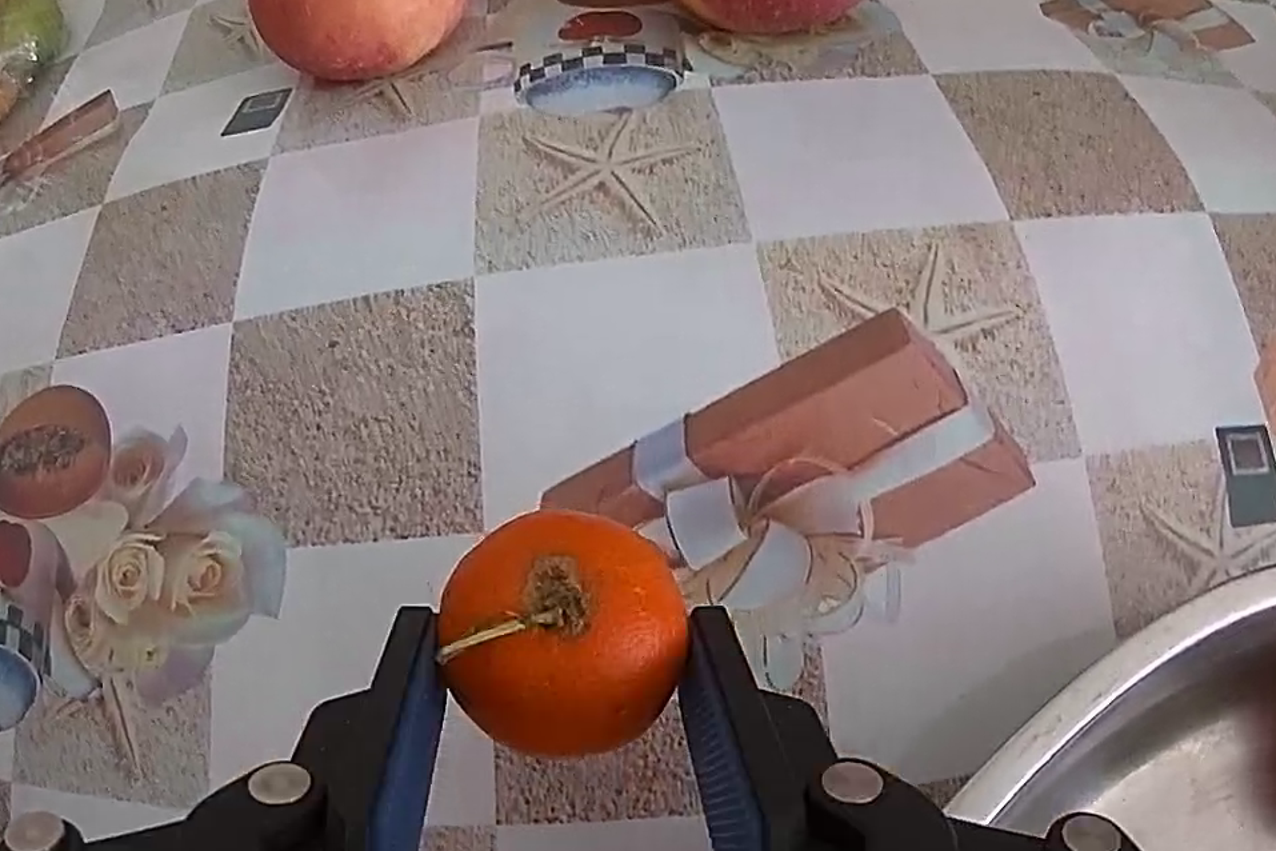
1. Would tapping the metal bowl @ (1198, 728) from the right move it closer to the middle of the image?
Yes.
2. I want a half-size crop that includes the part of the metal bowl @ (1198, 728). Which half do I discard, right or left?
Left.
